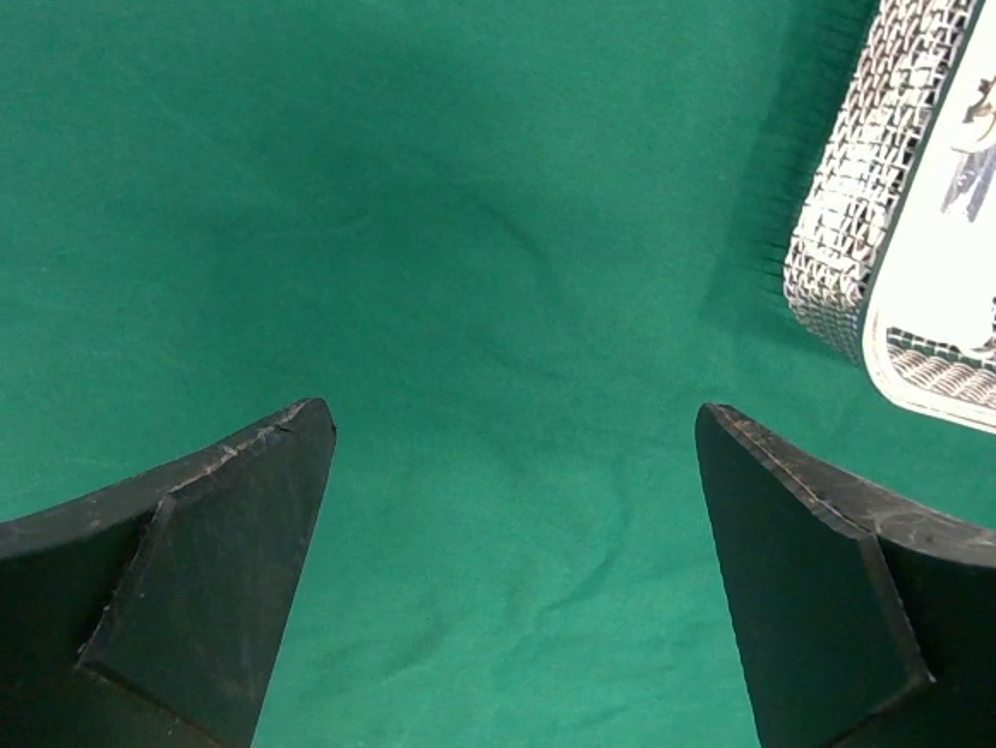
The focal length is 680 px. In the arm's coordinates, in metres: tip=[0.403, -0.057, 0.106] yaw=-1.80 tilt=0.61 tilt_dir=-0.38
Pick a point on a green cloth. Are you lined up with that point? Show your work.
Green cloth: at (458, 182)
Where the gripper would land if it went straight down: (496, 321)
Gap right in the picture ≈ -0.011 m
Gap up in the picture ≈ 0.048 m
Picture right, in the arm's axes = (cos(yaw), sin(yaw)) = (cos(-1.80), sin(-1.80)) = (-0.227, -0.974)
Picture up, in the arm's axes = (-sin(yaw), cos(yaw)) = (0.974, -0.227)
Move = gap right × picture right + gap up × picture up = -0.011 × (-0.227, -0.974) + 0.048 × (0.974, -0.227) = (0.049, 0.000) m
Goal = tip + move = (0.403, -0.057) + (0.049, 0.000) = (0.452, -0.057) m
Distance to move = √(0.049² + 0.000²) = 0.049 m
Lined up (within 0.02 m)? 0.049 ≥ 0.02, so no
